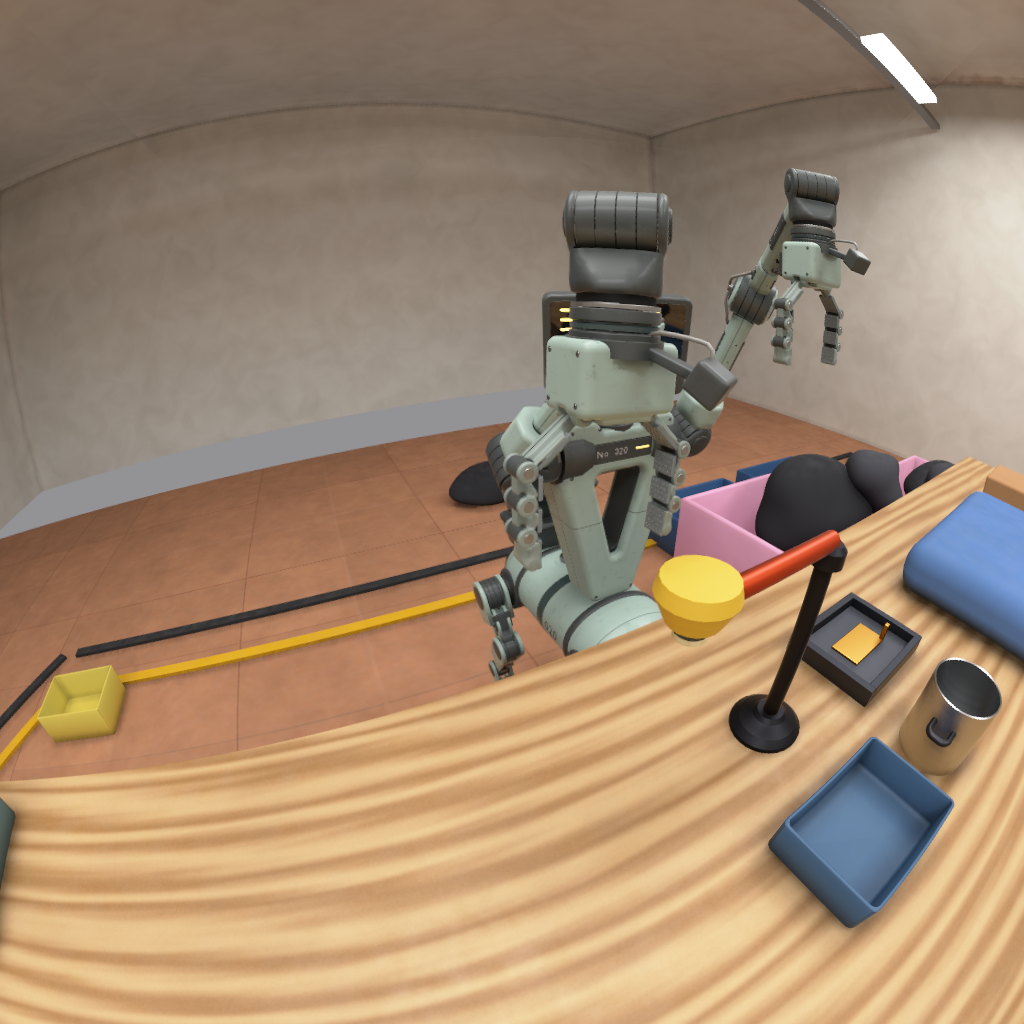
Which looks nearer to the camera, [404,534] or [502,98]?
[404,534]

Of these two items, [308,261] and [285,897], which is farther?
[308,261]

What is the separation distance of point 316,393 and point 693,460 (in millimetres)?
4371

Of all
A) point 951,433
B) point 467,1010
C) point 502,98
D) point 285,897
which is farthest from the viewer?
point 502,98

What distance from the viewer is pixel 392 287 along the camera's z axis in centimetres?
530.3

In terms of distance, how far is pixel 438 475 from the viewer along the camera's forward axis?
3.651 m

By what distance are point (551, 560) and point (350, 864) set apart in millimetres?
908

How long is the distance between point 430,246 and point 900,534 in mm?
5819

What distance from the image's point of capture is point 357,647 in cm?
189.2

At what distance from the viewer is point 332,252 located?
15.818 feet

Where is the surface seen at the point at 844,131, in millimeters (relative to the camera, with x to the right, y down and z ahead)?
(3600, -4120, 3096)

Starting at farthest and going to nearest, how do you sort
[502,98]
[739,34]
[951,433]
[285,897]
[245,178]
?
[502,98], [245,178], [951,433], [739,34], [285,897]

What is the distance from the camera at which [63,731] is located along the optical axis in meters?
1.184

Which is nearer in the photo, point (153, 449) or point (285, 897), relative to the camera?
point (285, 897)

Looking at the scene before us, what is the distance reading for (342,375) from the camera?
17.989 feet

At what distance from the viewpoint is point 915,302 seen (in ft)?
10.620

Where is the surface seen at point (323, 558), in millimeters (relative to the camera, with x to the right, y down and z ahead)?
(-1069, 264, 2565)

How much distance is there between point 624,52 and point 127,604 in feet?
20.345

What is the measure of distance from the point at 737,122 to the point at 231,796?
738.7 cm

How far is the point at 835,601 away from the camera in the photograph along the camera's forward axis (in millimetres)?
796

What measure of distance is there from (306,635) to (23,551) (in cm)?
354.1

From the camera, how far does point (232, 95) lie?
304.7cm

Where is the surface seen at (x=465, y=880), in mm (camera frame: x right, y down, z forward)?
(-50, 396, 407)
